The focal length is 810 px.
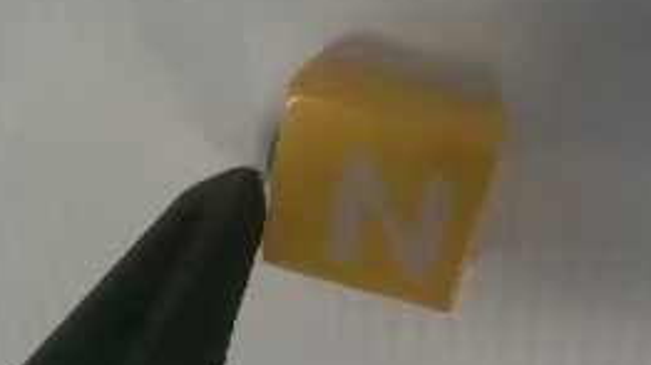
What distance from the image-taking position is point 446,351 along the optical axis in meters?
0.14

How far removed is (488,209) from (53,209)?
0.07 meters

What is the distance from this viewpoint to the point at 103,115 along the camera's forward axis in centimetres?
13.8

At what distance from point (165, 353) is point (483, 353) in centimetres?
6.3

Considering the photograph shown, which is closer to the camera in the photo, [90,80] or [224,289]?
[224,289]

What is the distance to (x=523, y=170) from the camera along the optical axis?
0.12 m

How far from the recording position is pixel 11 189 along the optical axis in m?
0.15

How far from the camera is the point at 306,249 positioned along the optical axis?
120 millimetres

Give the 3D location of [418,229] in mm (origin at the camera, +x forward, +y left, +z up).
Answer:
(113, -13, -7)

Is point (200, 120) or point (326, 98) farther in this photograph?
point (200, 120)

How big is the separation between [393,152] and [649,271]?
0.05 meters

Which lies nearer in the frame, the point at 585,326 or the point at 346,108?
the point at 346,108

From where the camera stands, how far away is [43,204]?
149 mm

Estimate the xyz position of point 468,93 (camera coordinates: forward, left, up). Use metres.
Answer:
(0.120, -0.021, 0.013)

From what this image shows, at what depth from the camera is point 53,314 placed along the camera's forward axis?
0.523 feet

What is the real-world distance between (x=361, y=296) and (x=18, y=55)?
6.5 cm

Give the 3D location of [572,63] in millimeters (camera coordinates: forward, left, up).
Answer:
(113, -36, 17)

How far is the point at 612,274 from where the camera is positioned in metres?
0.12

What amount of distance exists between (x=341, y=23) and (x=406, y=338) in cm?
5.6

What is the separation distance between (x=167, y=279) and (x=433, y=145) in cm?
3.7

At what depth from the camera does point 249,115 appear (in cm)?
13.1
